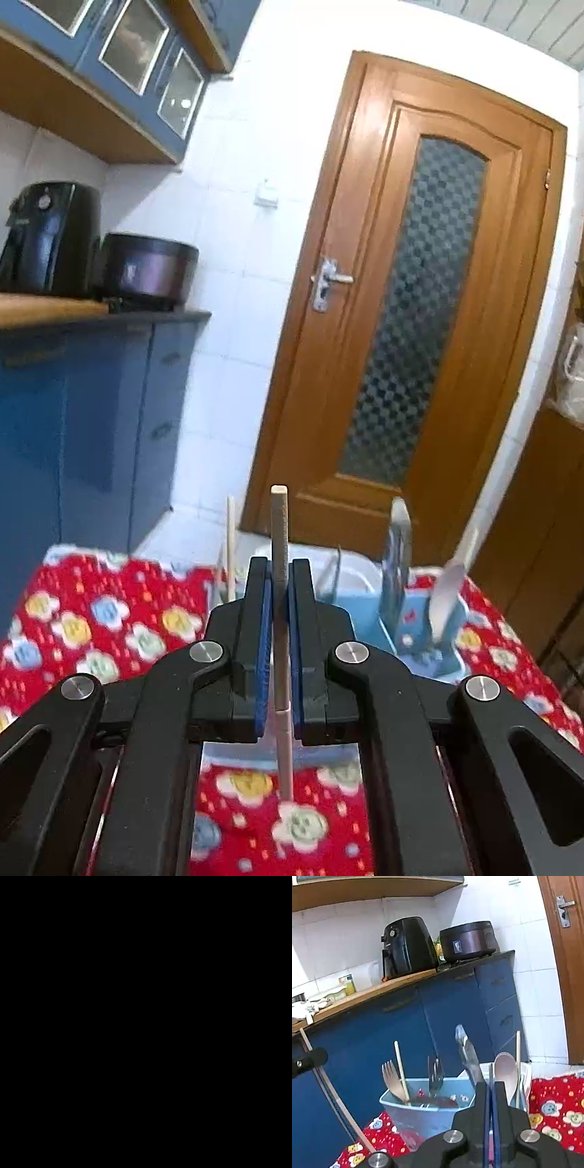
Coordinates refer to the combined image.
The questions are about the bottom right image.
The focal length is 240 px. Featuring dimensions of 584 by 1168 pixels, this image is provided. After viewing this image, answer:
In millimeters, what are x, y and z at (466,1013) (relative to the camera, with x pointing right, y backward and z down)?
(133, -1130, -37)

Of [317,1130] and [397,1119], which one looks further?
[317,1130]

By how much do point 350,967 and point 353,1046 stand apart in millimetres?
666

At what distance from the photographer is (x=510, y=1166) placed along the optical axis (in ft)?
0.213

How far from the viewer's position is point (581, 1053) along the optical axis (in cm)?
130.8

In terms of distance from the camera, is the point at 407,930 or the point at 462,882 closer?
the point at 407,930

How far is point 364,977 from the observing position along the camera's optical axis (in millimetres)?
1288

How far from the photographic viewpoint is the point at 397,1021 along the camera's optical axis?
854 mm

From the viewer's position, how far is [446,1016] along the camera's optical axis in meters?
1.033

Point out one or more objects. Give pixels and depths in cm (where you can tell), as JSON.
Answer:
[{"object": "thin metal utensil handle", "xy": [490, 1075]}, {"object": "light blue utensil box", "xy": [424, 1115], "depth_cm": 27.7}]

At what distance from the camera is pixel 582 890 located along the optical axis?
3.179 feet

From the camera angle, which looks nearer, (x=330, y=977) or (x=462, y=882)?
(x=330, y=977)

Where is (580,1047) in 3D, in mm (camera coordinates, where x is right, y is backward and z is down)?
(866, -1300, 156)

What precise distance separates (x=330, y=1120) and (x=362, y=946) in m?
0.956

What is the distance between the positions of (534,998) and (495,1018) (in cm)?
34.1

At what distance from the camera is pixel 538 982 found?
4.515ft

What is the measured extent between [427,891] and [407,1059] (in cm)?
117.1

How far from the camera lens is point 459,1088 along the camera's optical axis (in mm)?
322
